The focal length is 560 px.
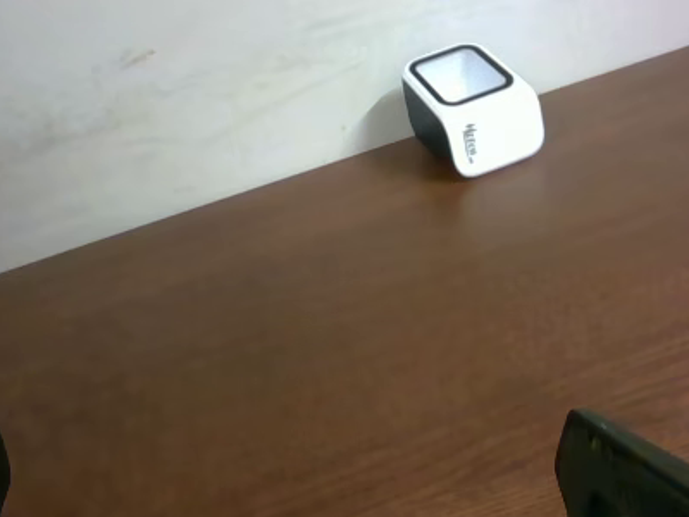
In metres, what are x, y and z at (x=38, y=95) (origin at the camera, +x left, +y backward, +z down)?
(0.305, -0.524, -0.162)

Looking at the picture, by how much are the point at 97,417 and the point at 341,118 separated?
0.396 metres

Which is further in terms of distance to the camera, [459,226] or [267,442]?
[459,226]

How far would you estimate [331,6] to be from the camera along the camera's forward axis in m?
0.554

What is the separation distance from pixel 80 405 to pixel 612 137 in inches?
19.68

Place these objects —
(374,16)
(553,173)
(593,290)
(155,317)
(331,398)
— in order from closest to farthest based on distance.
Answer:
1. (331,398)
2. (593,290)
3. (155,317)
4. (553,173)
5. (374,16)

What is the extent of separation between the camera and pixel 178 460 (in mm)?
316

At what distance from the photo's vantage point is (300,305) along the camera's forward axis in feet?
1.368

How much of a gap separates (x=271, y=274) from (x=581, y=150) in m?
0.298

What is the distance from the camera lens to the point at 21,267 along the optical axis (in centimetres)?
59.1

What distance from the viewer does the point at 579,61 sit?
0.649 meters

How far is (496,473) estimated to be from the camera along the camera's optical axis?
0.893 feet

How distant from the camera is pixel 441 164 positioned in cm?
56.3

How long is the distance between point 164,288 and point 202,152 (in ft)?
0.585

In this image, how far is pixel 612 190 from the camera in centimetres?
45.4

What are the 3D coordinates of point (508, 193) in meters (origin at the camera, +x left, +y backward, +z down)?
(-0.136, -0.485, -0.055)

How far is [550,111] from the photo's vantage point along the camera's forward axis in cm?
61.0

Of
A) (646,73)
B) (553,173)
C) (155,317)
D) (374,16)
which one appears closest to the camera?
(155,317)

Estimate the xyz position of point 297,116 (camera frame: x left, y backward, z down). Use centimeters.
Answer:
(5.2, -59.8, -15.3)

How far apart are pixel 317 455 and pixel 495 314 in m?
0.144

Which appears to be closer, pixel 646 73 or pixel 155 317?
pixel 155 317

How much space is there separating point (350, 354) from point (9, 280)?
0.425 m

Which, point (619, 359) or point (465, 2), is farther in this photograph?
point (465, 2)
